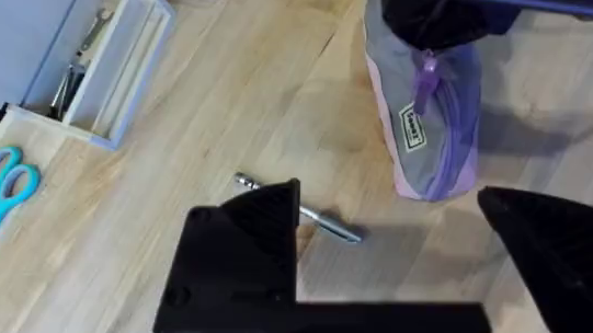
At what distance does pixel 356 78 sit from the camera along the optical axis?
414 millimetres

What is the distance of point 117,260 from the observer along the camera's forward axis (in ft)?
1.398

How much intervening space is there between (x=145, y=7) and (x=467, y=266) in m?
0.439

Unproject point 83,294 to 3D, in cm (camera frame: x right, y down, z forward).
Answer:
(-22.5, 13.5, 42.6)

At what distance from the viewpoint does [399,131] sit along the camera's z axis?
13.48 inches

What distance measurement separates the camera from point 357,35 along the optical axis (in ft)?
1.396

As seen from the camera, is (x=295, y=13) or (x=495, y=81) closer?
(x=495, y=81)

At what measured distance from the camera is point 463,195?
0.363 metres

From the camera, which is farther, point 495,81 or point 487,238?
point 495,81

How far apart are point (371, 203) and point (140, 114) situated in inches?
11.07

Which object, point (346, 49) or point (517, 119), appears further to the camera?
point (346, 49)

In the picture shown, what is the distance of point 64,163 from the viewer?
18.59 inches

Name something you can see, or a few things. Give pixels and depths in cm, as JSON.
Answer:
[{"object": "silver pen", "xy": [330, 224], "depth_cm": 37.5}, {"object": "bag", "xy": [425, 137], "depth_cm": 31.6}]

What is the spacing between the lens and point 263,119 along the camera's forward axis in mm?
427

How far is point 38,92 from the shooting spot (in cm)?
46.6

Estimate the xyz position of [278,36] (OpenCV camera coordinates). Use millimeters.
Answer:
(-20, -146, 447)

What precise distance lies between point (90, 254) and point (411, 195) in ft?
1.124

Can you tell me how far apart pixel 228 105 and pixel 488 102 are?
0.265 meters
